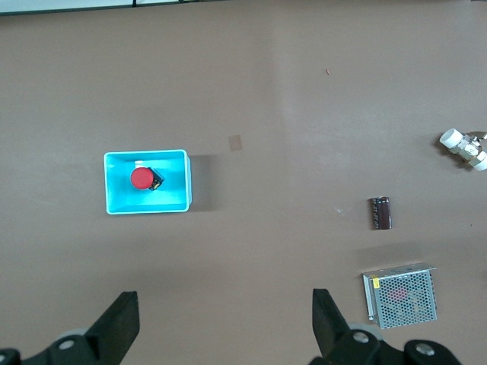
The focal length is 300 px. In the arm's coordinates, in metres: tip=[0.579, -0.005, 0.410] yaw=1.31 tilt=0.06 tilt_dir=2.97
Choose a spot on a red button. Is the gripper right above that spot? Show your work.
Red button: pixel (142, 176)
Going straight down, the gripper lands at: (242, 212)
Offset right in the image ≈ -0.165 m
Offset up in the image ≈ 0.073 m
Image right, in the arm's axes = (cos(yaw), sin(yaw)) = (cos(1.31), sin(1.31)) = (0.258, 0.966)
Image up, in the arm's axes = (-sin(yaw), cos(yaw)) = (-0.966, 0.258)
Move = offset right * image right + offset up * image up = -0.165 * (0.258, 0.966) + 0.073 * (-0.966, 0.258) = (-0.113, -0.141) m
Target = tip + move = (0.579, -0.005) + (-0.113, -0.141) = (0.466, -0.146) m
Length of the move = sqrt((-0.113)^2 + (-0.141)^2) = 0.181 m
Lined up (within 0.02 m)? 0.181 >= 0.02, so no
